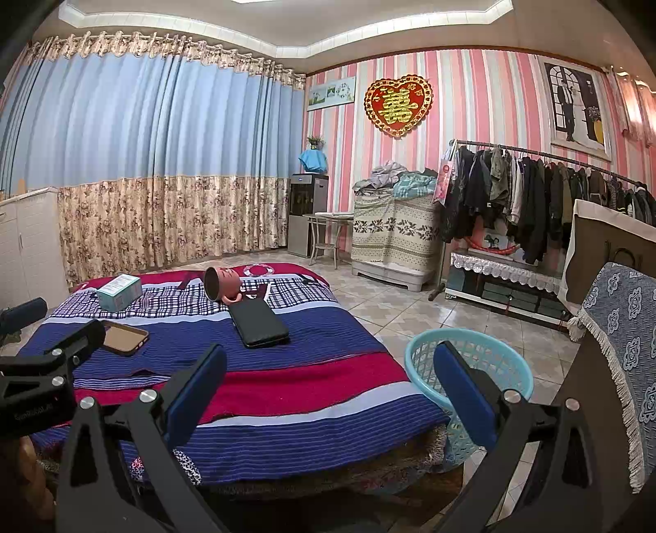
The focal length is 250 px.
Who's closer to the camera, the point at 475,347 or the point at 380,126?
=> the point at 475,347
Can you estimate how far the point at 304,120 is from the point at 203,255?
=> 2.27 m
From the camera, how far is the point at 304,120?
=> 3.11 m
is the camera less than 1 m away from the point at 354,91
True or false?
=> false
